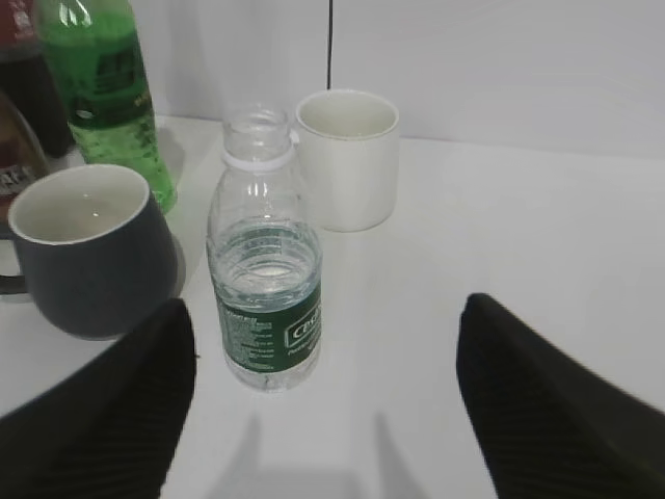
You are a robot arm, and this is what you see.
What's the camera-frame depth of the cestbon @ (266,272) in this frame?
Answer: The camera is 23.3 centimeters from the cestbon @ (266,272).
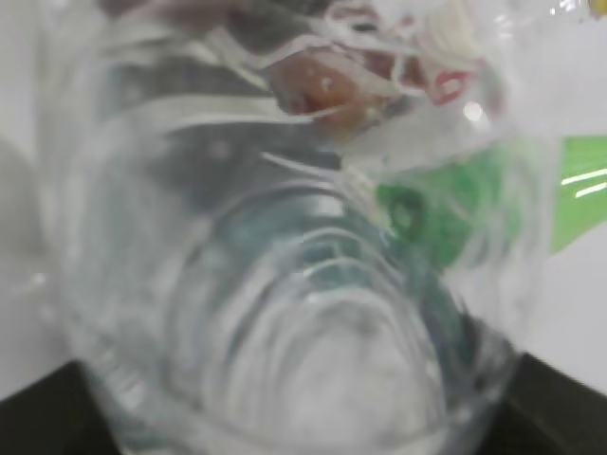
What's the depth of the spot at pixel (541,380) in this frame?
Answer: The camera is 7.3 centimeters from the spot at pixel (541,380).
